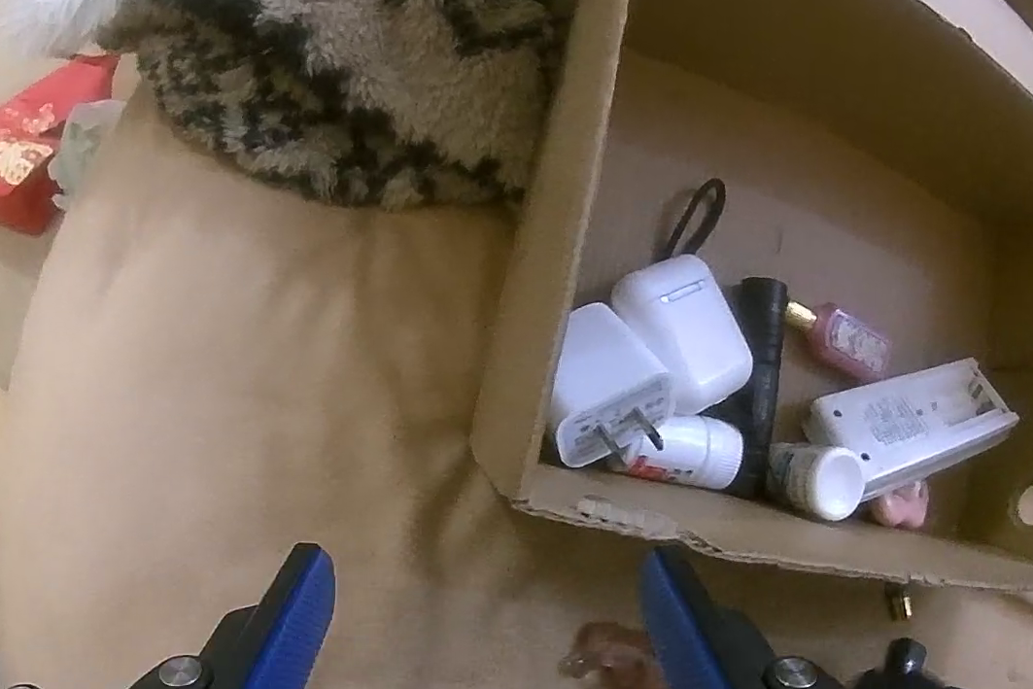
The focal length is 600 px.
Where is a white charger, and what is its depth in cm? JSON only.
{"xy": [609, 397], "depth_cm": 17.6}
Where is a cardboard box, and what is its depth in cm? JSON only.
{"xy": [772, 34], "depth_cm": 17.7}
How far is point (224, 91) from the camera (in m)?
0.199
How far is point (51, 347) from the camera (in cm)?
19.1
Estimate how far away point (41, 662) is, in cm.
15.3
